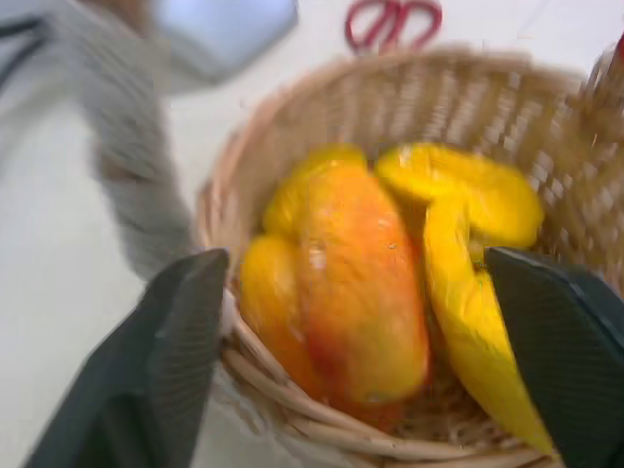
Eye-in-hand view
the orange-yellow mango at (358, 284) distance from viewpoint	15.9 centimetres
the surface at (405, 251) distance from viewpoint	17.6 centimetres
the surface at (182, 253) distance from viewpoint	11.5 centimetres
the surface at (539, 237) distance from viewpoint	23.9 centimetres
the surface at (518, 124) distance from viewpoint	23.0 centimetres
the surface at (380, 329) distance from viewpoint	15.3 centimetres
